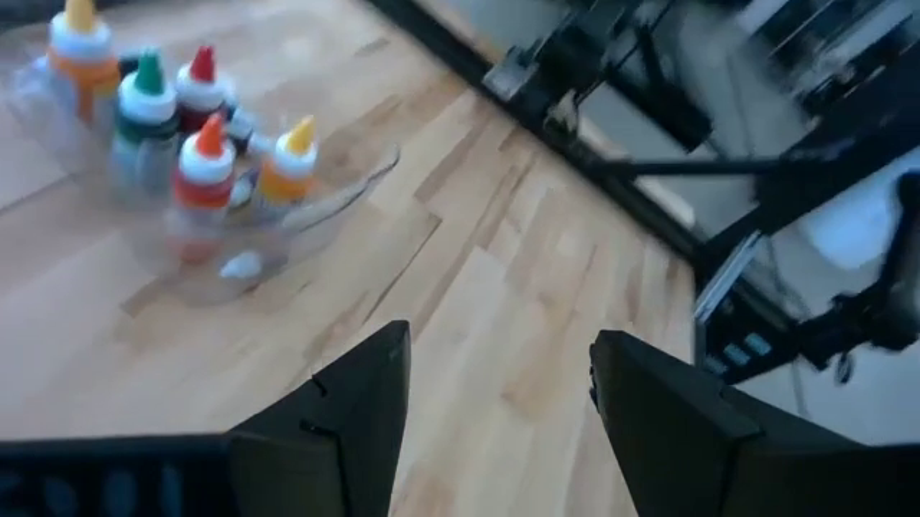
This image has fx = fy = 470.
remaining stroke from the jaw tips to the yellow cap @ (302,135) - 22 cm
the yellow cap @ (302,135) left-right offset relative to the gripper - left 12 cm
